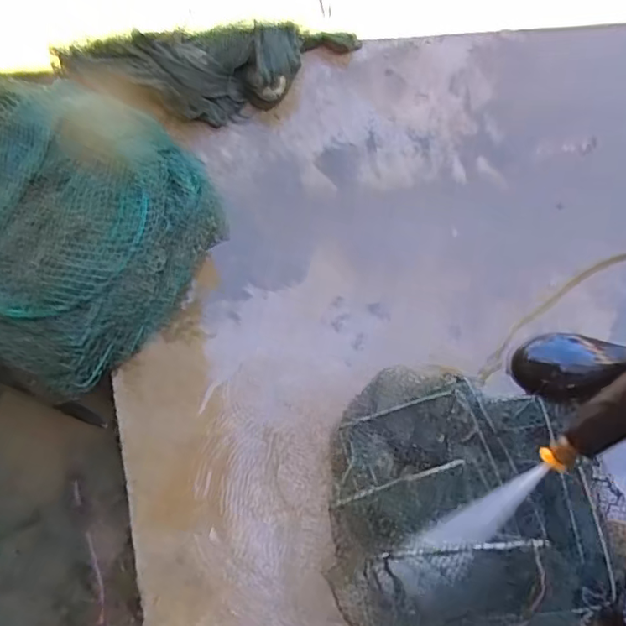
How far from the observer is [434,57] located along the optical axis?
1.02 metres

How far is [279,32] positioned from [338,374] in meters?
0.57

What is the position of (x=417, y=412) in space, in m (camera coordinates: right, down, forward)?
(0.163, 0.155, 0.859)

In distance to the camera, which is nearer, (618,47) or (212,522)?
(212,522)

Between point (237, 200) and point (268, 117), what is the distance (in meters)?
0.18

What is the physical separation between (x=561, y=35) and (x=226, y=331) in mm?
831

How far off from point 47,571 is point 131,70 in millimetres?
855

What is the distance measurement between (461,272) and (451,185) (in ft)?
0.52

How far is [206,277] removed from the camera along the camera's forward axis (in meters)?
0.92

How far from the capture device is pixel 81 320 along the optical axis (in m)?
0.82

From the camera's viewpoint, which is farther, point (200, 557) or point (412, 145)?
point (412, 145)

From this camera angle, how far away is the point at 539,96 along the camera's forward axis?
3.498 ft

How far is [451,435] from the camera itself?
822 millimetres

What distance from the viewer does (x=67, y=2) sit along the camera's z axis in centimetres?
113.9

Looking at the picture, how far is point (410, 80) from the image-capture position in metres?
1.01

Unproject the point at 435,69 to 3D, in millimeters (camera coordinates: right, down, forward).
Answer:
(226, -452, 1021)

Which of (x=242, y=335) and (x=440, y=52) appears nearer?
(x=242, y=335)

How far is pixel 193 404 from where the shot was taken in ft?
2.89

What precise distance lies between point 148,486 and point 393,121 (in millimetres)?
753

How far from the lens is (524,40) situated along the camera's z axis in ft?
3.38

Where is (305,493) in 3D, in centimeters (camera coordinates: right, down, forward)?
(-1.3, 28.2, 85.3)
